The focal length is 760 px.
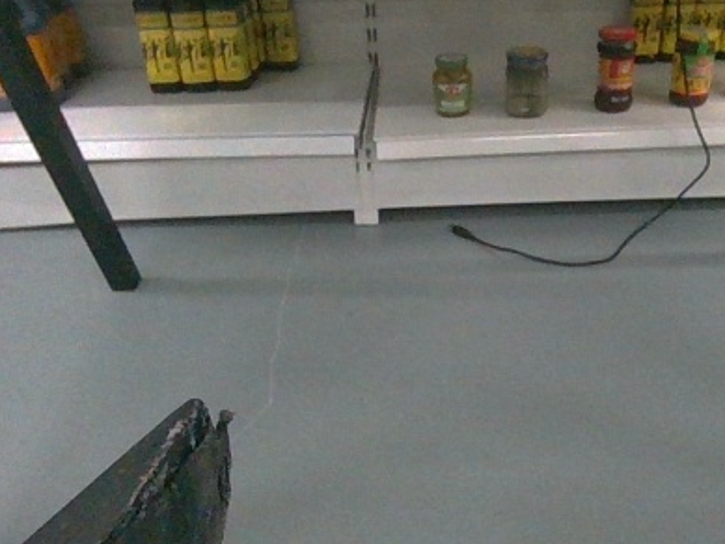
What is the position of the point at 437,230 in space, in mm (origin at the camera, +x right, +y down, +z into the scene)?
(131, -76, 1331)

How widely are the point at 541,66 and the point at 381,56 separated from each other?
45.8 centimetres

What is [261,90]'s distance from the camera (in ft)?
4.818

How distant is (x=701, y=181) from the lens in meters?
1.275

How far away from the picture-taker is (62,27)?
1.480 metres

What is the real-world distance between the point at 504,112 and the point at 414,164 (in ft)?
0.644

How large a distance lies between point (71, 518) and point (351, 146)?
120.2cm

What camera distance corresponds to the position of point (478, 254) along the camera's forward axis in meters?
1.252

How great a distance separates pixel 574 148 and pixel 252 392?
0.658 meters

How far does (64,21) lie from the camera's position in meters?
1.492

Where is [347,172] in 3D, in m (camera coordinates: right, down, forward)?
(-0.025, -0.172, 1.296)

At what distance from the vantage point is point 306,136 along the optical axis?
4.147 feet

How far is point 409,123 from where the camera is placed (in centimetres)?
131.1

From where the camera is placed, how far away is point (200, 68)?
1.438m

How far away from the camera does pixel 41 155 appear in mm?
1024

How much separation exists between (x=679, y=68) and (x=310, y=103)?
2.187ft

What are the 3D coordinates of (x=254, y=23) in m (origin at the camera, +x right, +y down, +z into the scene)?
(-0.208, -0.483, 1.470)

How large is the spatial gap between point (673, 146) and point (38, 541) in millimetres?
1292
